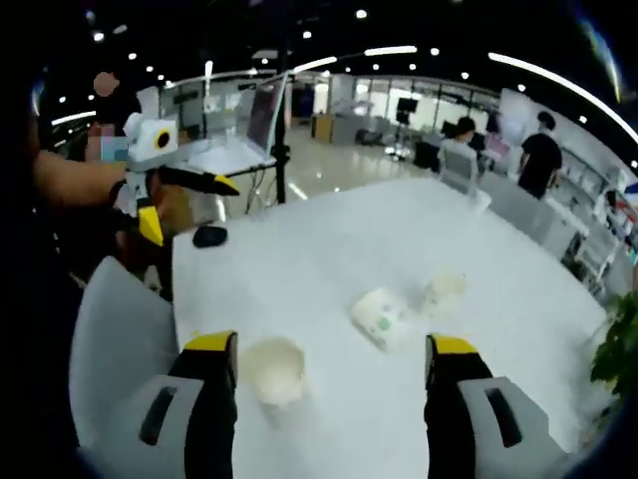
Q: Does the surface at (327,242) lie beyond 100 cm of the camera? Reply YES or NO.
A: NO
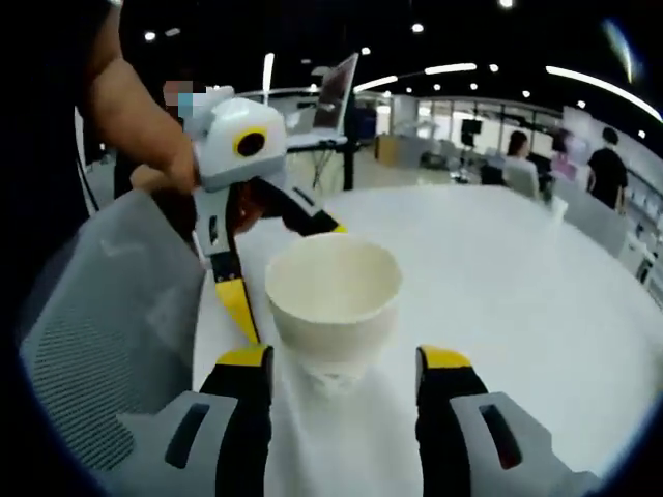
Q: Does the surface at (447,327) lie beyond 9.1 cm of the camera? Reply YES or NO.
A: YES
